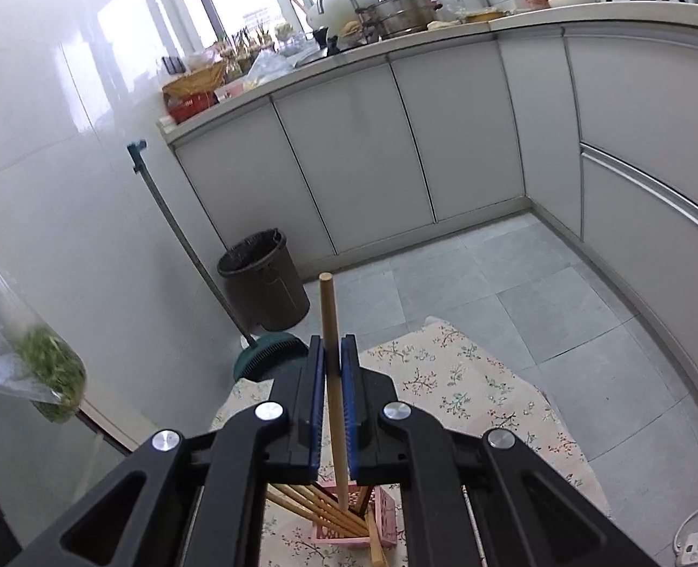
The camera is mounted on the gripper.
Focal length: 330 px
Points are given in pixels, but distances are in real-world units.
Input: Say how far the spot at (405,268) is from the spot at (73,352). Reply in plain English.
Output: ~110.3 centimetres
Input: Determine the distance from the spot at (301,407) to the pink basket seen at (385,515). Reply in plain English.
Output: approx 32.5 centimetres
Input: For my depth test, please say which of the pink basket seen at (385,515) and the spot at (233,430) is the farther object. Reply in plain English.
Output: the pink basket seen at (385,515)
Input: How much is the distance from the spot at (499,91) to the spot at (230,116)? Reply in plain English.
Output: About 94.3 centimetres, straight-line.
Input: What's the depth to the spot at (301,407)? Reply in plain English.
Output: The depth is 8.8 centimetres.
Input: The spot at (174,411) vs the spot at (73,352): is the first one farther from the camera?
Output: Yes
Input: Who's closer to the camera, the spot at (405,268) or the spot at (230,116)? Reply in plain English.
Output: Closer: the spot at (230,116)
